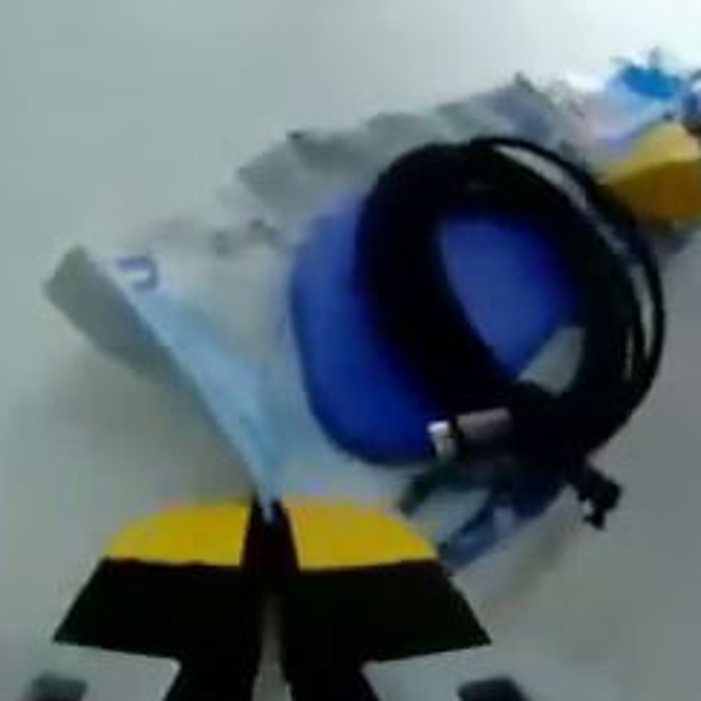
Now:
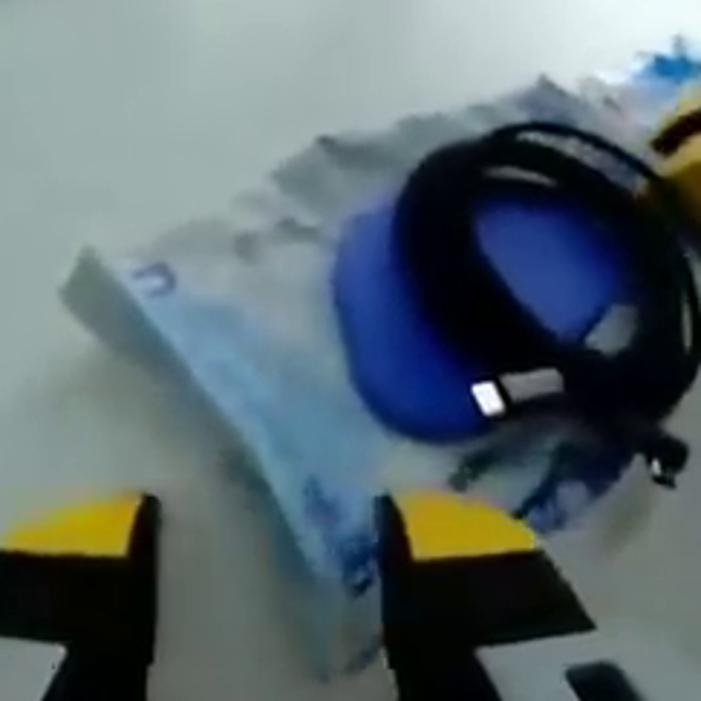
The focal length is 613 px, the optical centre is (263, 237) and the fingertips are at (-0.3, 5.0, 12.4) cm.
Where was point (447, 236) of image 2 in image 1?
[411, 255]
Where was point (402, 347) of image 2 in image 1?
[356, 364]
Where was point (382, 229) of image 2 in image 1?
[345, 237]
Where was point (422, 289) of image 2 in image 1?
[382, 309]
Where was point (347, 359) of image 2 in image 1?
[302, 370]
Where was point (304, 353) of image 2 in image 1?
[267, 364]
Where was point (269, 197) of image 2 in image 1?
[239, 195]
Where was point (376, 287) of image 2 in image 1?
[334, 298]
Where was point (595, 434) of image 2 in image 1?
[532, 463]
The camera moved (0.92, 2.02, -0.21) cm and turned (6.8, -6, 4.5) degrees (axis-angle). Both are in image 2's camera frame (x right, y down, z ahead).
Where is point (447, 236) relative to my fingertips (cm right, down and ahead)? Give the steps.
In image 1: (411, 255)
Lens distortion: small
With the camera's turn undone = (411, 255) rotated by (-6.8, 6, -4.5) degrees = (487, 315)
Parallax in y = 315 - 236 = 79 px
Pixels from centre = 315 - 237 = 78 px
Depth = (focal length * move down - pixels from centre * move ahead) / parallax = (613 * 2.02 - 78 * (-0.21)) / 79 = (1238.26 - (-16.38)) / 79 = 1254.64 / 79 = 15.9 cm
Right of the camera = (x - centre x) * depth / focal length = (447 - 263) * 15.9 / 613 = 4.8 cm
Down from the camera = (y - centre y) * depth / focal length = (236 - 237) * 15.9 / 613 = 0.0 cm
Offset = (right, down, depth) - fingertips = (4.8, 0.0, 15.9) - (-0.3, 5.0, 12.4) = (5.1, -5.0, 3.5) cm
Between the fingers? no
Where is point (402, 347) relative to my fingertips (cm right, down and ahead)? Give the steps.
In image 1: (356, 364)
Lens distortion: small
With the camera's turn undone = (356, 364) rotated by (-6.8, 6, -4.5) degrees = (440, 435)
Parallax in y = 435 - 347 = 88 px
Pixels from centre = 435 - 237 = 198 px
Depth = (focal length * move down - pixels from centre * move ahead) / parallax = (613 * 2.02 - 198 * (-0.21)) / 88 = (1238.26 - (-41.58)) / 88 = 1279.84 / 88 = 14.5 cm
Right of the camera = (x - centre x) * depth / focal length = (402 - 263) * 14.5 / 613 = 3.3 cm
Down from the camera = (y - centre y) * depth / focal length = (347 - 237) * 14.5 / 613 = 2.6 cm
Offset = (right, down, depth) - fingertips = (3.3, 2.6, 14.5) - (-0.3, 5.0, 12.4) = (3.6, -2.4, 2.1) cm
Between the fingers? no
